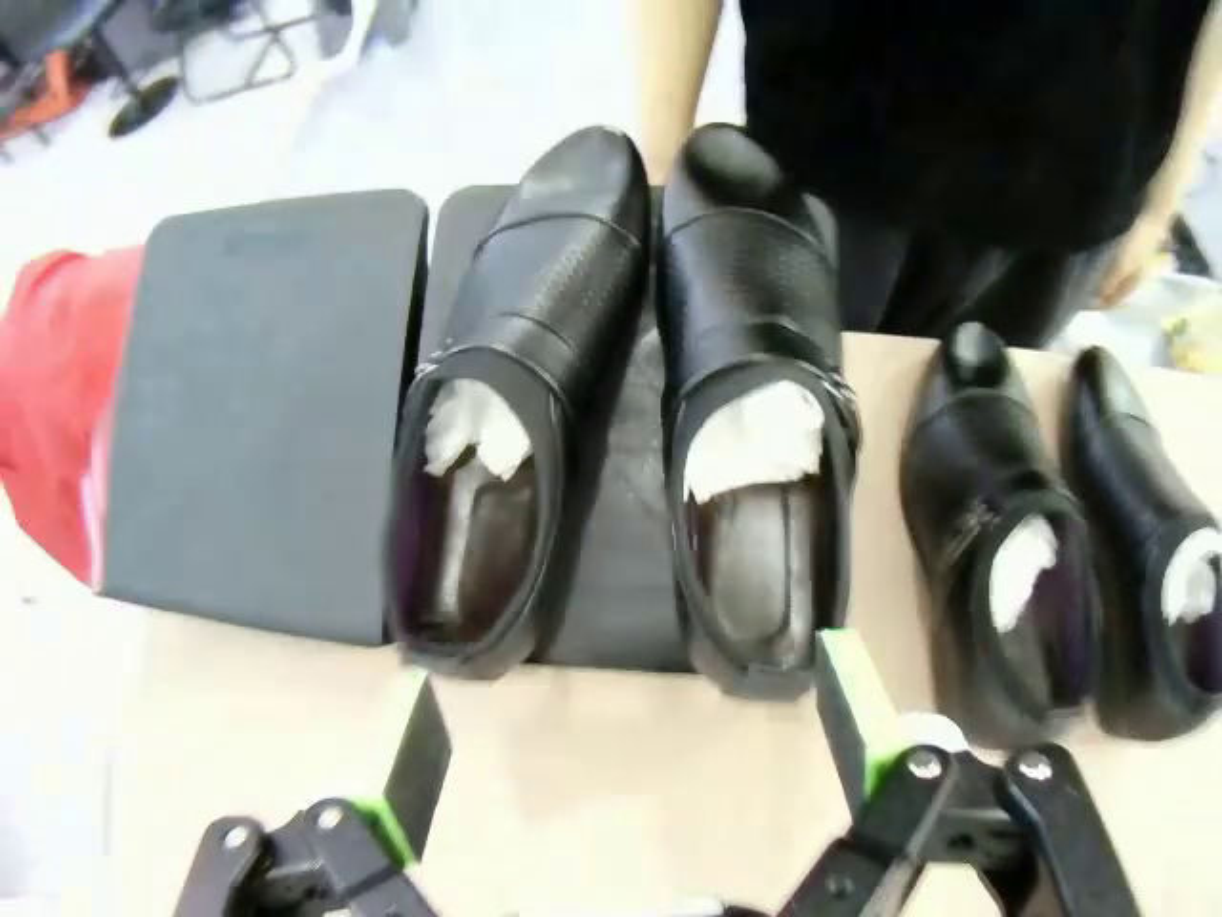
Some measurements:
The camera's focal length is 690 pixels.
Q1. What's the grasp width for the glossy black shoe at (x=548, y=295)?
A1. 6.5 cm

